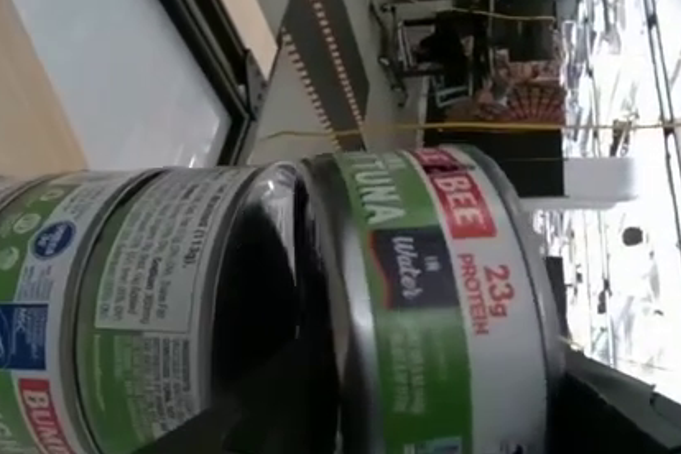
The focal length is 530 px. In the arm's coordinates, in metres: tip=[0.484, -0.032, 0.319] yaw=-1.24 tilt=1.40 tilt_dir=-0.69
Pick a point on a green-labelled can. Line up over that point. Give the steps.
Green-labelled can: at (423, 336)
Spot straight below the gripper: (270, 348)
Error right in the picture ≈ -0.031 m (measured in the arm's xy plane; from this camera angle, the point appears right of the landing spot)
Error up in the picture ≈ 0.001 m
Picture right, in the arm's axes = (cos(yaw), sin(yaw)) = (cos(-1.24), sin(-1.24)) = (0.325, -0.946)
Picture up, in the arm's axes = (-sin(yaw), cos(yaw)) = (0.946, 0.325)
Move = error right · picture right + error up · picture up = -0.031 · (0.325, -0.946) + 0.001 · (0.946, 0.325) = (-0.009, 0.030) m
Target = tip + move = (0.484, -0.032) + (-0.009, 0.030) = (0.475, -0.002) m
Length of the move = √((-0.009)² + 0.030²) = 0.031 m
Lined up before the move (within 0.02 m)? 0.031 ≥ 0.02, so no
